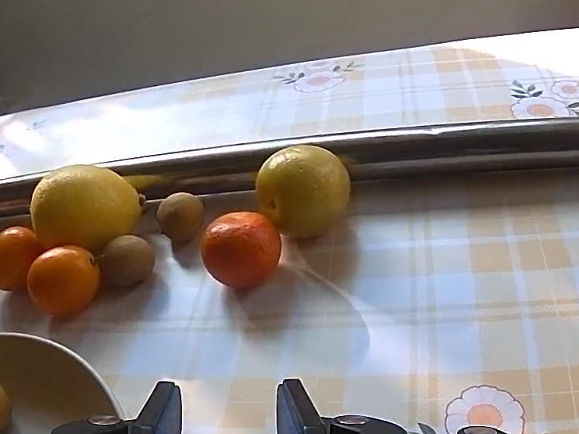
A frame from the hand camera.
Input: Camera-to-yellow-green fruit at column 302, row 181 range? I need it in cm. Roughly is fine.
Output: 28
Input: the yellow-green fruit at column 302, row 181 how wide
I need it in cm. Roughly is fine.
Output: 5
